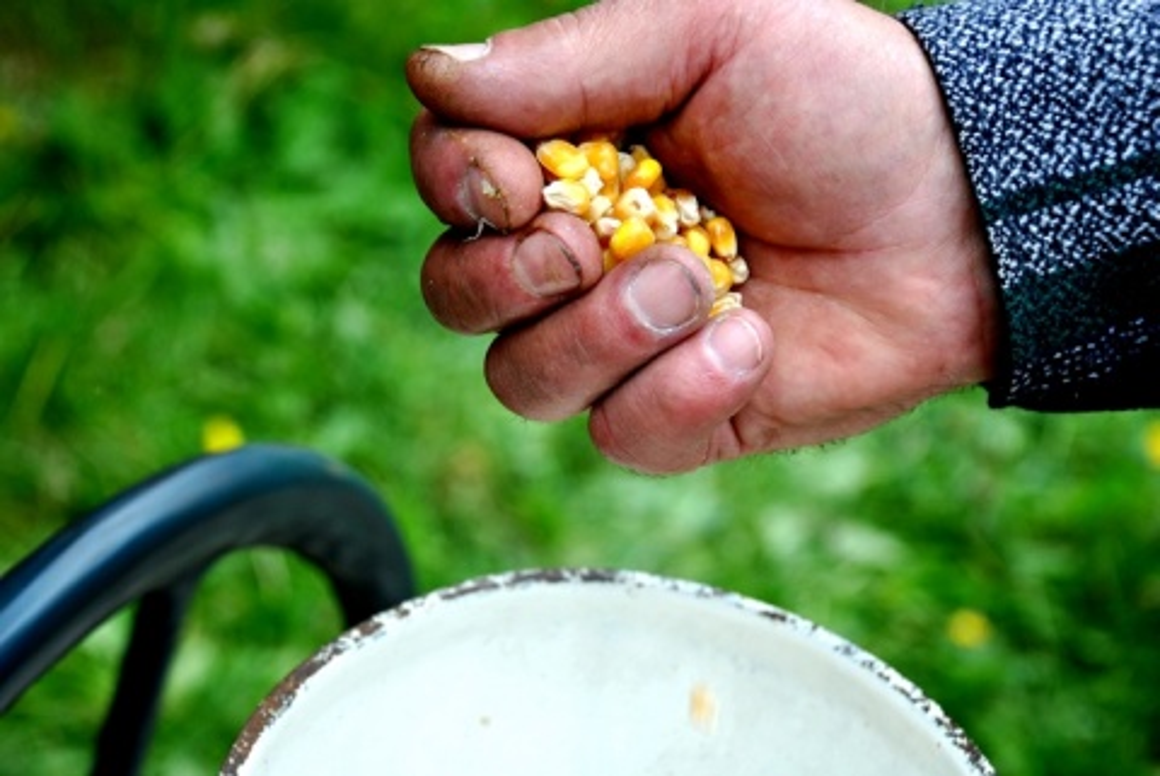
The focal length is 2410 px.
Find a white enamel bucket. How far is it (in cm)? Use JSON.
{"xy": [593, 695], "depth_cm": 53.5}
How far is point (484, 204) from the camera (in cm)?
59.4
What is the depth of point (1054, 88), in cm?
61.9
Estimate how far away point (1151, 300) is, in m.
0.628
